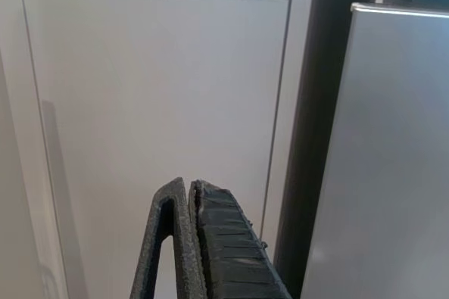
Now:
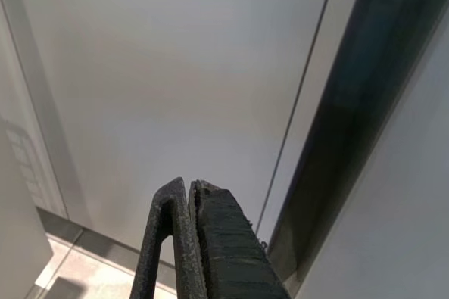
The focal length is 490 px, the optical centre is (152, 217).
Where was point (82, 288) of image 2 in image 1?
out of view
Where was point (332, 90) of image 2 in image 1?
[283, 221]
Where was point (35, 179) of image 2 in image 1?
out of view
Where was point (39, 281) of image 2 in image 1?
out of view
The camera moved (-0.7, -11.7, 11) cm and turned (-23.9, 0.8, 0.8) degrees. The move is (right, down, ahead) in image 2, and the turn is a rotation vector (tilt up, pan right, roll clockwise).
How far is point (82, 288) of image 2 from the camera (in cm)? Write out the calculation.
In image 1: out of view, so can't triangulate
Depth ≈ 79.5 cm
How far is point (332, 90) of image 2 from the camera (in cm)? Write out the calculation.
In image 1: (283, 221)
Lens distortion: small
Without the rotation = (283, 221) rotated by (23.9, -0.8, -0.8) degrees = (286, 3)
Parallax in y = 3 - 90 = -87 px
Pixels from centre = 3 - 217 = -214 px
Depth = (focal length * move down - pixels from centre * move ahead) / parallax = (490 * (-11.7) - (-214) * 11) / (-87) = (-5733 - (-2354)) / (-87) = -3379 / (-87) = 38.8 cm
